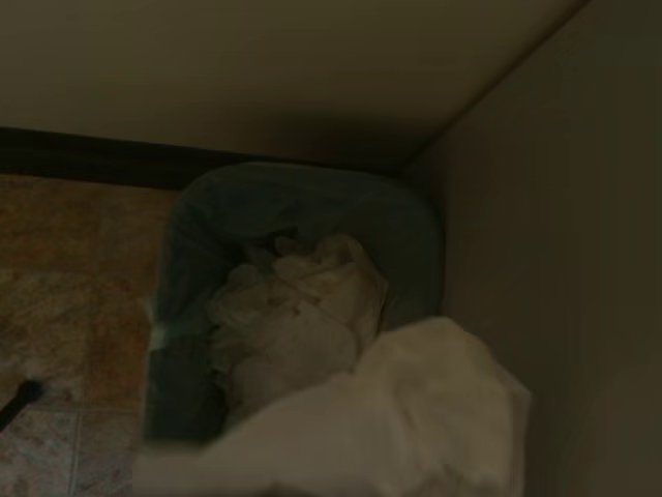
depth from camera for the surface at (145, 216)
The depth is 104.7 centimeters.
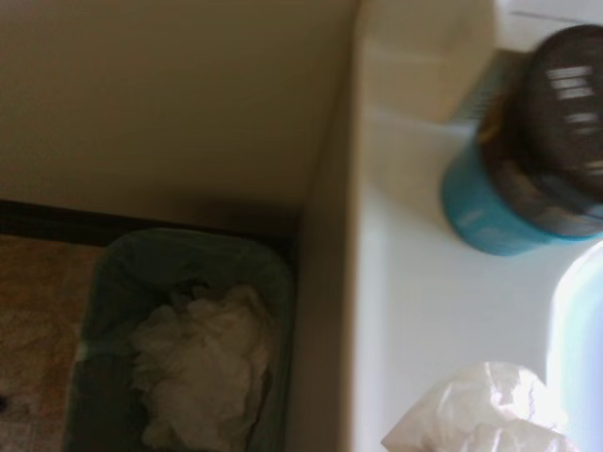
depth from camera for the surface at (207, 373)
The depth is 88.9 centimeters.
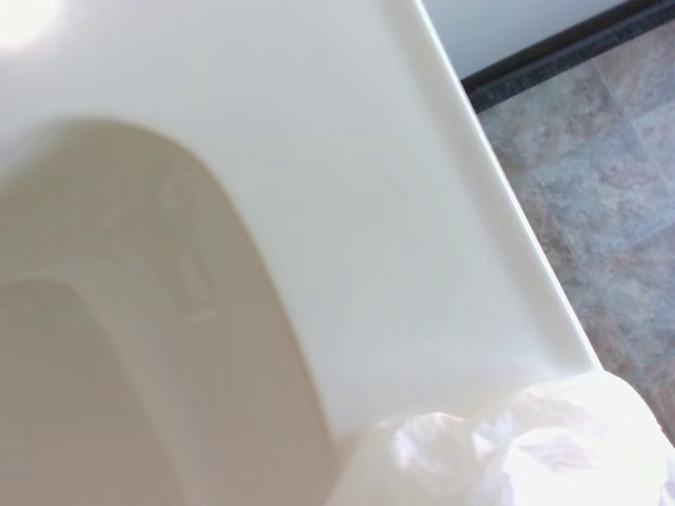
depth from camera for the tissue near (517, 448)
The depth is 22.5 centimeters.
